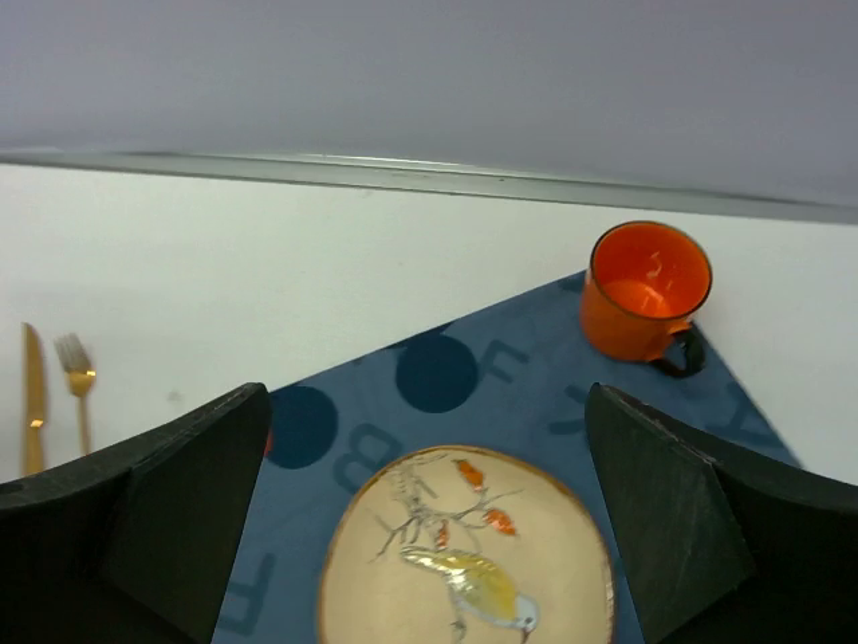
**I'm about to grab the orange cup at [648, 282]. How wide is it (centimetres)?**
My estimate is 8.5 centimetres.

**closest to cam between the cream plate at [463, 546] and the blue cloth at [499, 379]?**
It's the cream plate.

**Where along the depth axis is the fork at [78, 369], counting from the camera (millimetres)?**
Somewhere near 496 millimetres.

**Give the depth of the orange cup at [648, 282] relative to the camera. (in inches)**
17.5 inches or so.

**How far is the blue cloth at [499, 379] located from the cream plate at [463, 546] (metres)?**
The distance is about 0.137 metres.

